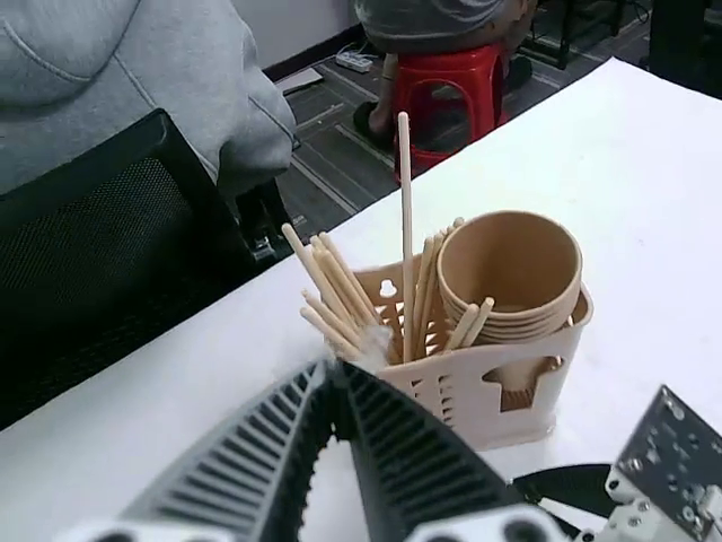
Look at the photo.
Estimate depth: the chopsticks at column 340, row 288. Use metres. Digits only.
0.312

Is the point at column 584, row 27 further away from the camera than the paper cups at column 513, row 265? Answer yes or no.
Yes.

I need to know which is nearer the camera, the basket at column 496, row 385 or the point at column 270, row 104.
basket at column 496, row 385

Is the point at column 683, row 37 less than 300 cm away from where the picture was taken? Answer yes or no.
Yes.

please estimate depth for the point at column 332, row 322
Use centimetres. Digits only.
29.8

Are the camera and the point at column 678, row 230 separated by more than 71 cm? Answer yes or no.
No.

